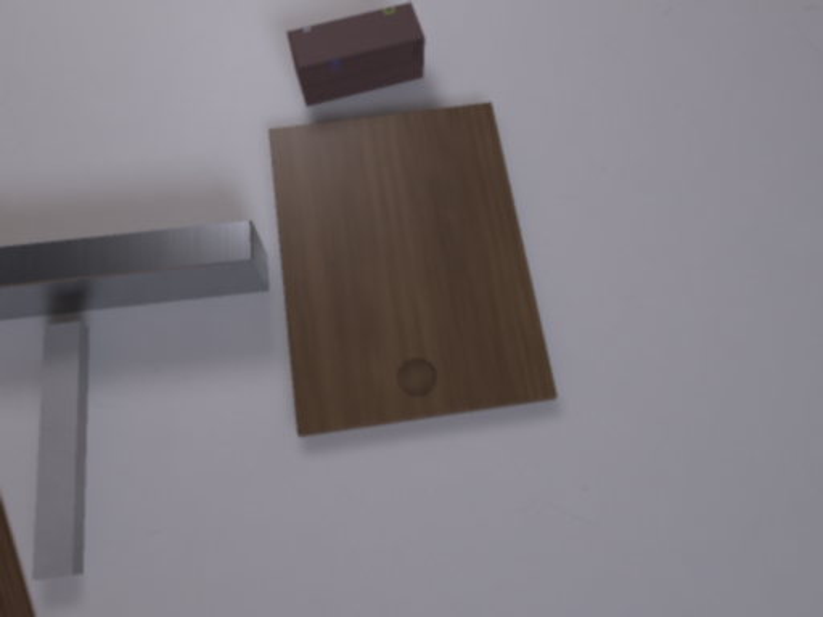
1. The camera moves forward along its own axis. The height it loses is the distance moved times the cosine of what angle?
19°
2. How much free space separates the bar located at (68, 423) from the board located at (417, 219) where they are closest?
10 cm
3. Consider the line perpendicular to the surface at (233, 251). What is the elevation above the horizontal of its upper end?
90°
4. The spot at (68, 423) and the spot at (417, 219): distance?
19 cm
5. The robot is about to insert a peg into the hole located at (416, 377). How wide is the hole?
2 cm
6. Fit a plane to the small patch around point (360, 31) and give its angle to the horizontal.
0°
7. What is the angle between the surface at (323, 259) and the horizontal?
0°
